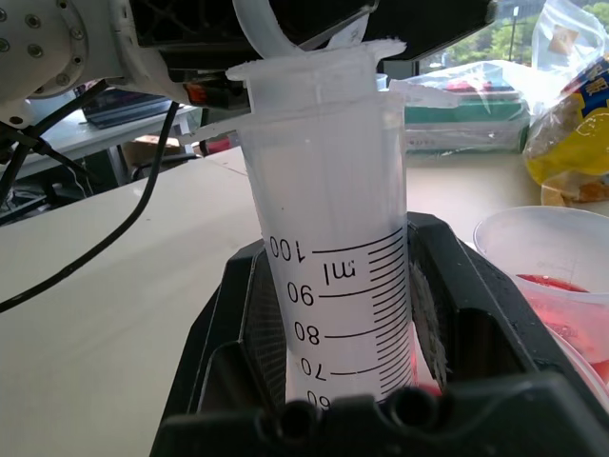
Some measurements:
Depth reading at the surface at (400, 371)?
8.9 cm.

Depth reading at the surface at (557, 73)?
39.8 cm.

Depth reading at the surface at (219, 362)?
6.1 cm.

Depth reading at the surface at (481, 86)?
45.1 cm.

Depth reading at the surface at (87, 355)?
26.1 cm.

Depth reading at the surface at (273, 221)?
7.7 cm.

